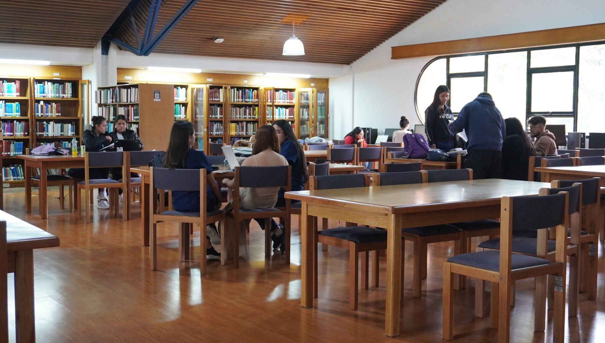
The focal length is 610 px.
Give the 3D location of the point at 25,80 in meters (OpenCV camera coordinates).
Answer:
(-4.86, -1.59, 10.71)

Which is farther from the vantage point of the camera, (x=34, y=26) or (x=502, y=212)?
(x=34, y=26)

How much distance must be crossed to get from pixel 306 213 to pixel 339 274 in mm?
1033

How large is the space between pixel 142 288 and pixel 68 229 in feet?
8.58

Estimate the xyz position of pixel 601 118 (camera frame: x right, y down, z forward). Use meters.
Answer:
(4.76, -0.85, 9.68)

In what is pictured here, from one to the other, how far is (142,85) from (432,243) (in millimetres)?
6631

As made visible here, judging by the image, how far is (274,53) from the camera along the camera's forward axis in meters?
12.5

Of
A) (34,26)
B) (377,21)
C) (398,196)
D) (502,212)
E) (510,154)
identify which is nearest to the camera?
(502,212)

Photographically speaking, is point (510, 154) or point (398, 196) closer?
point (398, 196)

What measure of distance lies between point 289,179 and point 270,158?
0.75 ft

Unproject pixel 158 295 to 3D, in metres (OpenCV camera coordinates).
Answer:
(-0.89, 0.77, 3.80)

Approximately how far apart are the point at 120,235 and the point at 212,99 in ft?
22.5

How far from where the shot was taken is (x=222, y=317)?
3369 mm

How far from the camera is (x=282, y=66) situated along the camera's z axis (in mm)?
12976

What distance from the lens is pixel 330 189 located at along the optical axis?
12.6 ft

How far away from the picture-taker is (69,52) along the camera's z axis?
10.7 m

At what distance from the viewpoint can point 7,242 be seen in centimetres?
202

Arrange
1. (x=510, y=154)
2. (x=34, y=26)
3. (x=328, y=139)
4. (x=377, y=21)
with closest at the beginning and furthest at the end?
(x=510, y=154) → (x=34, y=26) → (x=377, y=21) → (x=328, y=139)

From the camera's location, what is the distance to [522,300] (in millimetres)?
3716

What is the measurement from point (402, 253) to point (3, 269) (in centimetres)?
225

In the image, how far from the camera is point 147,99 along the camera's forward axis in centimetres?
1061

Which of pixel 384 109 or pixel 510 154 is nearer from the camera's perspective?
pixel 510 154

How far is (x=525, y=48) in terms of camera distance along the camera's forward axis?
10357 millimetres
